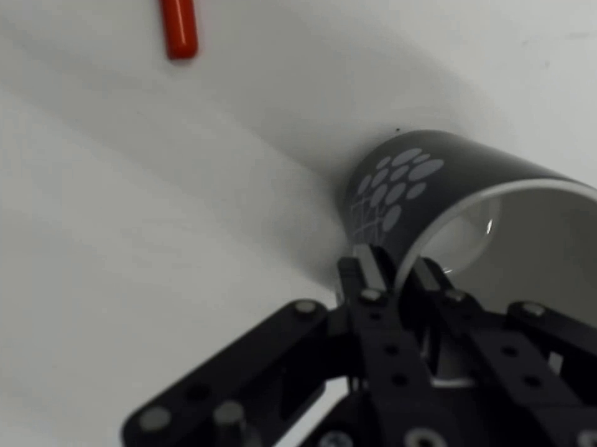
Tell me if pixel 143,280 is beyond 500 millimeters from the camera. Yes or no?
No
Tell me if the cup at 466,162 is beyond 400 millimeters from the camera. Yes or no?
No
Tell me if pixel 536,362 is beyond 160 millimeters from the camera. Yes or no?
No
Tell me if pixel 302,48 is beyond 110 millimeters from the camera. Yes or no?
Yes
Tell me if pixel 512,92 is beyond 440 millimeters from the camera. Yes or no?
No
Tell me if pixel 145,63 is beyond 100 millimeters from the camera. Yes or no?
Yes
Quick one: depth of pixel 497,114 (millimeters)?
243 millimeters
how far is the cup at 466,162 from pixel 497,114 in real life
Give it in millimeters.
99 millimeters
